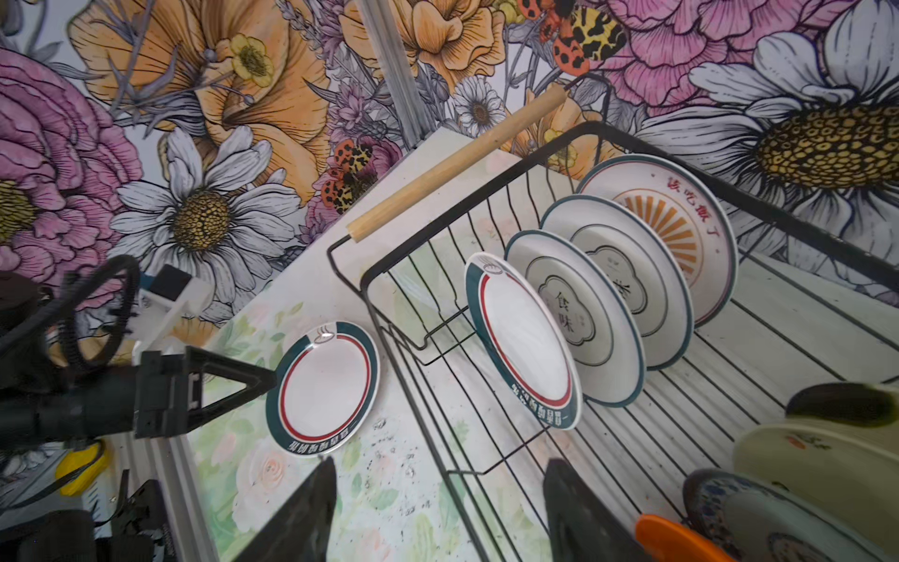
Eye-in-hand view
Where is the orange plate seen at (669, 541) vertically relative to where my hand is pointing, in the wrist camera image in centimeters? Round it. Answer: Down 14 cm.
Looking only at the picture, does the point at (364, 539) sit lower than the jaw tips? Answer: Yes.
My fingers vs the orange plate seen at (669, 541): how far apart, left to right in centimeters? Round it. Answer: Right 15 cm.
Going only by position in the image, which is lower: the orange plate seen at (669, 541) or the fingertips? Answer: The orange plate seen at (669, 541).
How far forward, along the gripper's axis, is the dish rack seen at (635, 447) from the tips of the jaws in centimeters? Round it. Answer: About 16 cm.
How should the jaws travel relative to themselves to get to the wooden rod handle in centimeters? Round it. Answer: Right 3 cm, up 6 cm and forward 27 cm.
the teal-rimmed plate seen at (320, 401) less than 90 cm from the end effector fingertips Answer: Yes.
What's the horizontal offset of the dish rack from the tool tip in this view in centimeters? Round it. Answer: Right 20 cm.
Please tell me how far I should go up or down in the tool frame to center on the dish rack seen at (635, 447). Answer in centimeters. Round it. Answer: Down 18 cm.
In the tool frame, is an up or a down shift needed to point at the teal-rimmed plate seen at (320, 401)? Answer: Down.
